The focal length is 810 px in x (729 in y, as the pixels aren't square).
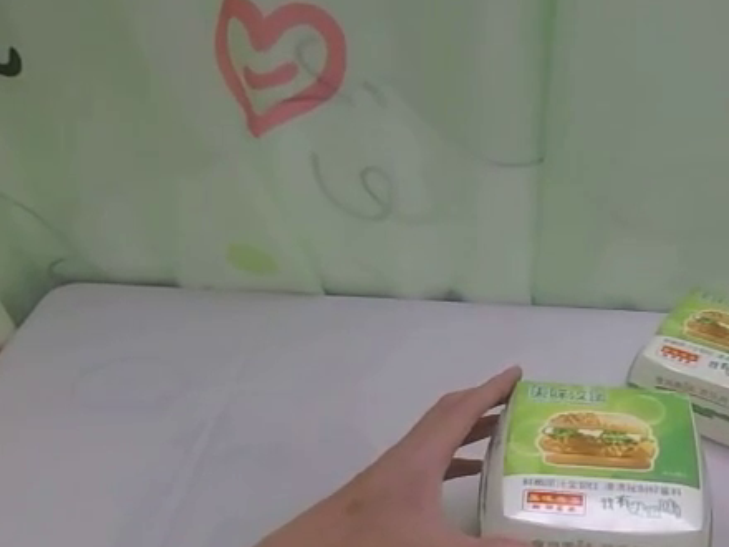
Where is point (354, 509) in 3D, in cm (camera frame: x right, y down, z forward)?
(-0.5, 13.2, 40.6)

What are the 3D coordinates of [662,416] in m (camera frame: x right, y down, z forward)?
(0.162, 0.086, 0.416)

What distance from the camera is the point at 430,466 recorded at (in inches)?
16.07

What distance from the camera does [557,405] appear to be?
0.432 meters

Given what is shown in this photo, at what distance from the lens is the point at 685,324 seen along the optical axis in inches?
22.56

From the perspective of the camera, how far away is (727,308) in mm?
580

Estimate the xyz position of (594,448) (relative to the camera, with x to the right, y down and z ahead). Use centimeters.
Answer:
(11.9, 10.2, 40.3)

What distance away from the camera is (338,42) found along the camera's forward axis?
621mm

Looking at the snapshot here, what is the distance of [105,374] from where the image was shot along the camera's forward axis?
0.693 m

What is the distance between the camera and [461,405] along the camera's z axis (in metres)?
0.440

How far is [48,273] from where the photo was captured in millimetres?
813

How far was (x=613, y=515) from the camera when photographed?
1.219 feet
